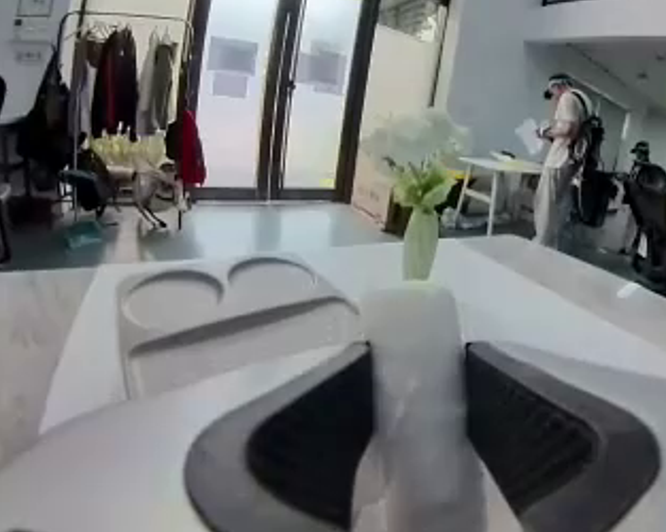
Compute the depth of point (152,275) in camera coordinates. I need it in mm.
326 millimetres, roughly.

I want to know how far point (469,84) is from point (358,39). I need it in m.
Best guess: 1.444 metres.

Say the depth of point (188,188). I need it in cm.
Point (188,188) sits about 291.1 centimetres away.

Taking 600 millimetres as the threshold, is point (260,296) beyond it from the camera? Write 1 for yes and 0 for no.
0

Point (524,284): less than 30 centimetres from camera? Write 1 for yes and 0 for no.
0

